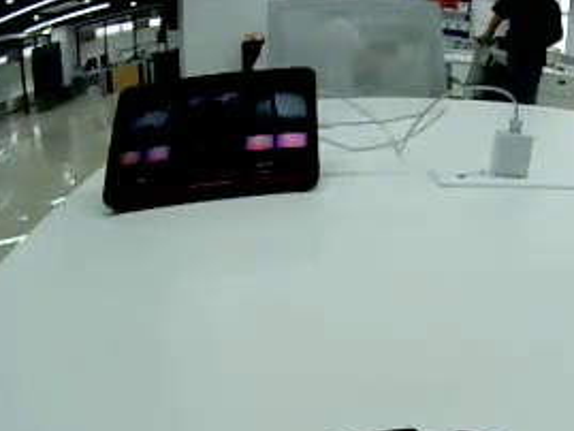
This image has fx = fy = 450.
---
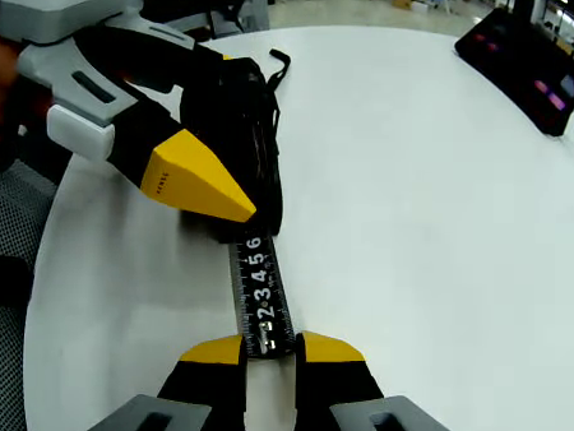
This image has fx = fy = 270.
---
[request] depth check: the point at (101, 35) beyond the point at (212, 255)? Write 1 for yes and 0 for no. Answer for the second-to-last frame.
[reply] 1
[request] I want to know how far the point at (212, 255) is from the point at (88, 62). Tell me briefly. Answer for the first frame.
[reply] About 5.91 m, straight-line.
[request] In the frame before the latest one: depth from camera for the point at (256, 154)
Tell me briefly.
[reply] Estimated at 0.47 m.
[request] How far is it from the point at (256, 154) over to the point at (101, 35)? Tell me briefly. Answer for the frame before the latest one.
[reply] About 5.81 m apart.
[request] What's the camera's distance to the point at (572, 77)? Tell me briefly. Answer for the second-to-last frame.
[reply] Close to 3.73 m.
